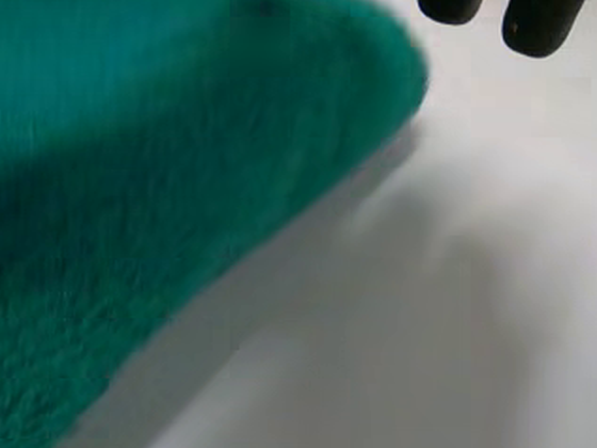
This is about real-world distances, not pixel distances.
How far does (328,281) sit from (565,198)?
12.1 centimetres

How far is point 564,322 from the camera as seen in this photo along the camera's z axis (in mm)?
262

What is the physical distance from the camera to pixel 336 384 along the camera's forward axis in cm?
22.4

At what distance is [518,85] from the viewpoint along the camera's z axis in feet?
1.248

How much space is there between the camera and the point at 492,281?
0.887 feet

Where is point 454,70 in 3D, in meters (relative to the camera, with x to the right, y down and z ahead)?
(0.077, -0.076, 0.377)

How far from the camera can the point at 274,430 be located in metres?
0.208

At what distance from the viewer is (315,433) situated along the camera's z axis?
0.211 meters

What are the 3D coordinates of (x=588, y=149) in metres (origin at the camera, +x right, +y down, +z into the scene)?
(0.129, -0.034, 0.347)

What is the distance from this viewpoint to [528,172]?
32.6 centimetres

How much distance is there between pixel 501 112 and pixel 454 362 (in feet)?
0.525

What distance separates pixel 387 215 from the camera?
0.938 feet

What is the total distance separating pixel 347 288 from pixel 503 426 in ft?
0.212

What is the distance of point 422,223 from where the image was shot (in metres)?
0.287

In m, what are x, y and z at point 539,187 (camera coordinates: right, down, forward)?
(0.099, -0.015, 0.319)
